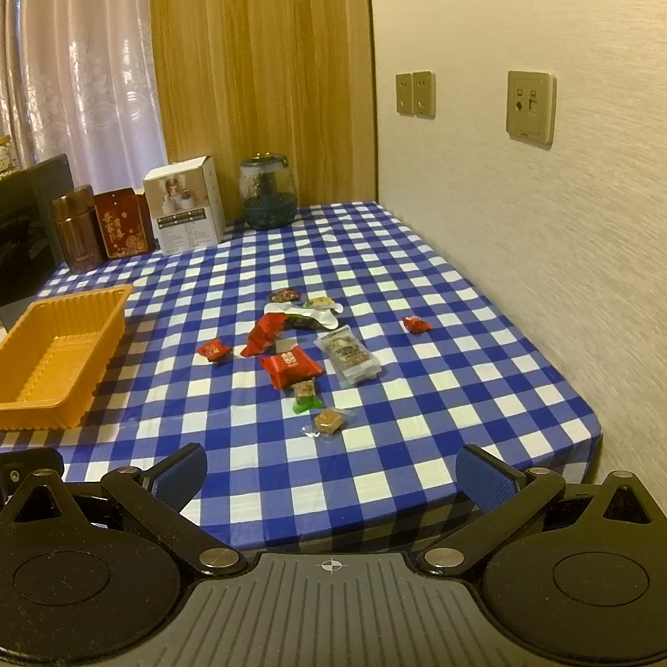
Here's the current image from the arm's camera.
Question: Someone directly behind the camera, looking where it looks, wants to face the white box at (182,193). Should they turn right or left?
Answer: Left.

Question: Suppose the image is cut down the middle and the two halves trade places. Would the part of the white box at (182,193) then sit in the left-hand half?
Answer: No.

